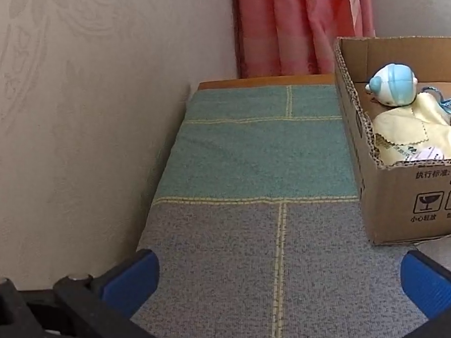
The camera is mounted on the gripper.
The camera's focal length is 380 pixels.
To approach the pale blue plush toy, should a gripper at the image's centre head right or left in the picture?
right

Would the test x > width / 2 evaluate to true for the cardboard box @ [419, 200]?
yes

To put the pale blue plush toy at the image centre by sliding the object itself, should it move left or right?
left

